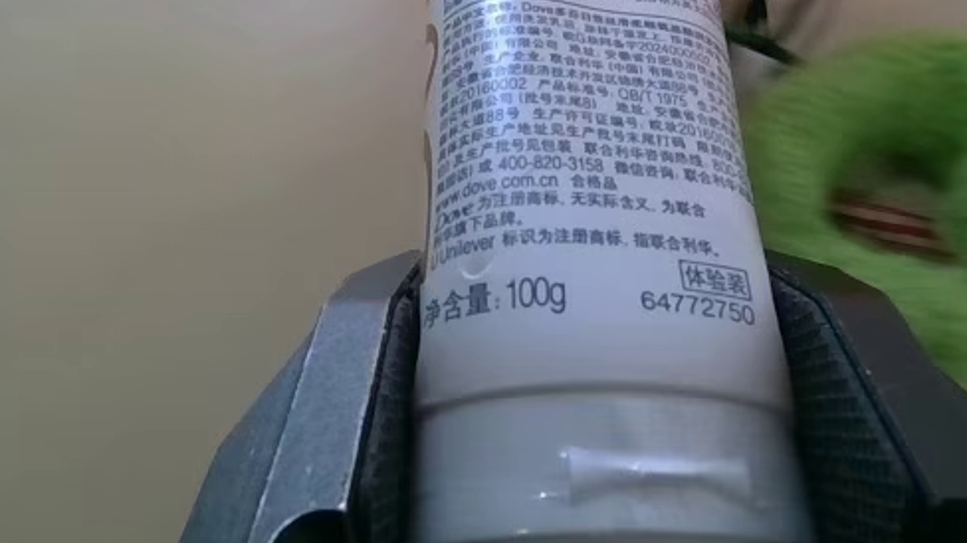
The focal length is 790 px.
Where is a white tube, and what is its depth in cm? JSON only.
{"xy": [607, 442], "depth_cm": 6.7}
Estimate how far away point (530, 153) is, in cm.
8.2
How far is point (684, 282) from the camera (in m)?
0.076
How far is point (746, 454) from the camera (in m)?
0.069
